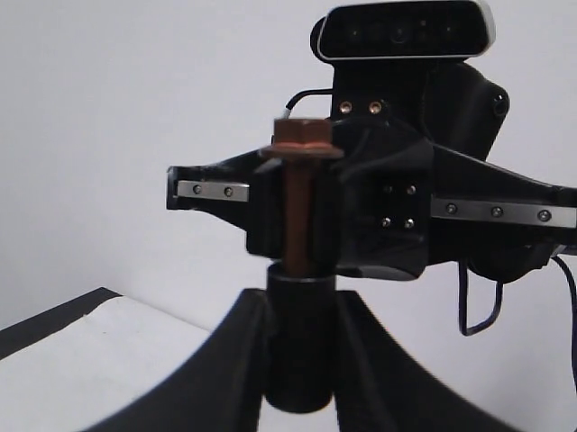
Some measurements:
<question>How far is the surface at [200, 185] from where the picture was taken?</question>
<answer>19.6 centimeters</answer>
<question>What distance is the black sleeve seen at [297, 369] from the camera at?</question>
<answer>10.3 centimeters</answer>
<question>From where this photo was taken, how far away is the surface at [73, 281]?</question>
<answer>87.3 centimeters</answer>
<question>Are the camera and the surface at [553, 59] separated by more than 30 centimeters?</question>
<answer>Yes</answer>
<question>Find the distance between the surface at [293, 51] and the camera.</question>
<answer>64.7 centimeters</answer>
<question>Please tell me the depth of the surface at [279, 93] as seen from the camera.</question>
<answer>66.6 centimeters</answer>
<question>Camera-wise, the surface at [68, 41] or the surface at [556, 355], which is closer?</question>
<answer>The surface at [556, 355]</answer>
